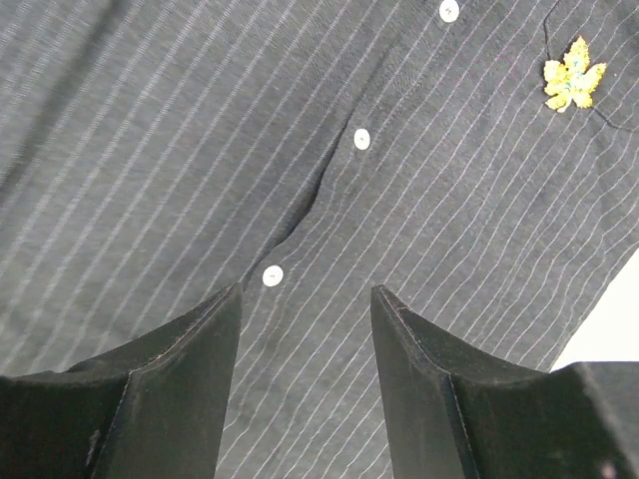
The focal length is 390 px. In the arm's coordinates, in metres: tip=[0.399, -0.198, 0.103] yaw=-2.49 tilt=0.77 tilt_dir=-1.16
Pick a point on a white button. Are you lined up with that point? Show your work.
White button: at (274, 275)
Going straight down, the gripper lands at: (280, 260)
Offset right in the image ≈ -0.004 m
Offset up in the image ≈ -0.008 m
Image right, in the arm's axes = (cos(yaw), sin(yaw)) = (cos(-2.49), sin(-2.49)) = (-0.795, -0.606)
Image up, in the arm's axes = (-sin(yaw), cos(yaw)) = (0.606, -0.795)
Move = offset right · image right + offset up · image up = -0.004 · (-0.795, -0.606) + (-0.008) · (0.606, -0.795) = (-0.002, 0.009) m
New position = tip + move = (0.399, -0.198) + (-0.002, 0.009) = (0.397, -0.189) m
Distance to move = √((-0.002)² + 0.009²) = 0.009 m
Lined up (within 0.02 m)? 0.009 < 0.02, so yes
